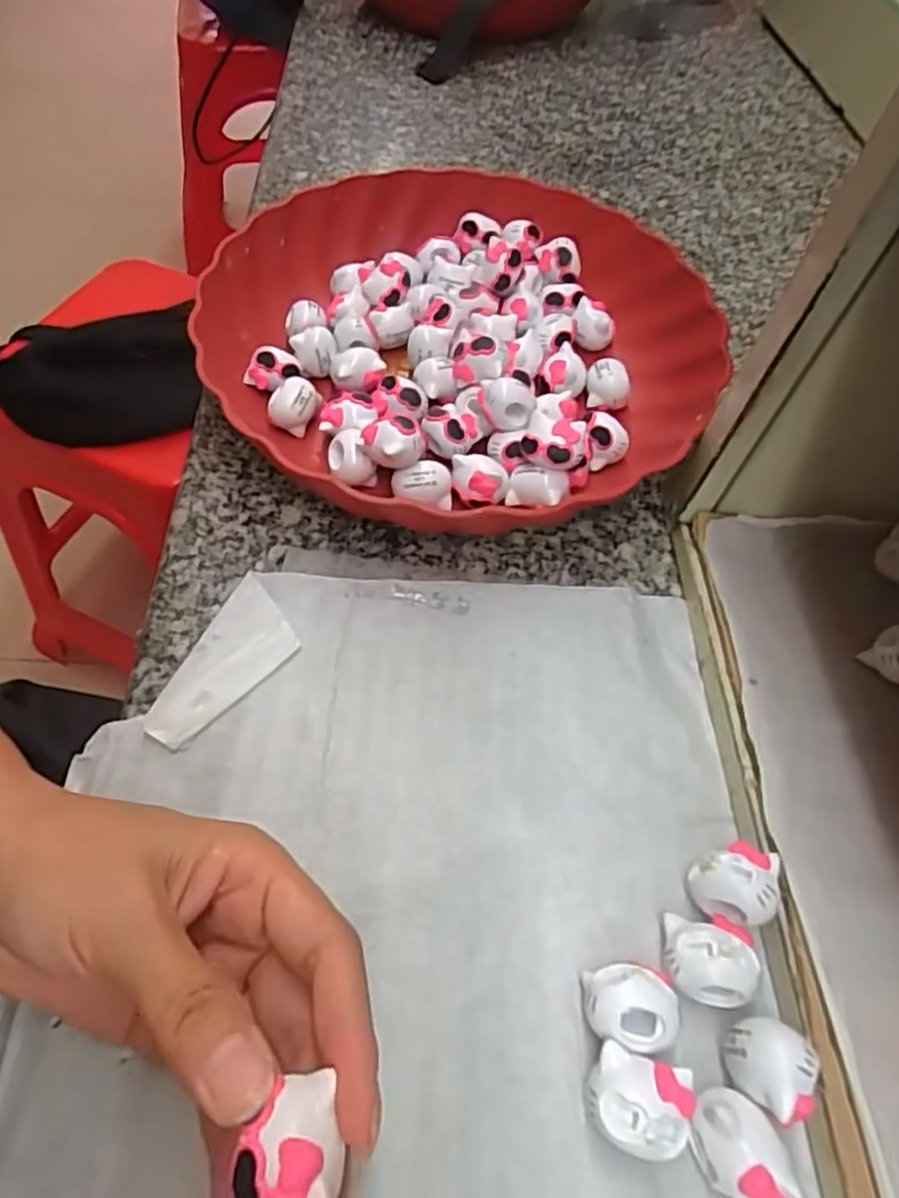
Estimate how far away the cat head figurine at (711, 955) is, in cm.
21.4
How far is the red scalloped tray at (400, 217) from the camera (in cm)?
36.5
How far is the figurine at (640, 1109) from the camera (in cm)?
19.5
